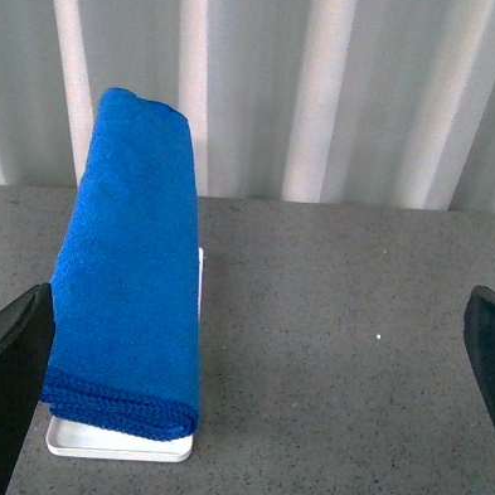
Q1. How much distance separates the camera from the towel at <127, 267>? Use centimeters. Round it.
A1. 33

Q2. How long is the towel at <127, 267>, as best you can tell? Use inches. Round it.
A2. 13

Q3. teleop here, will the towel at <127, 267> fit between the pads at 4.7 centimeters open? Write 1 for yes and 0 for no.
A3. 0

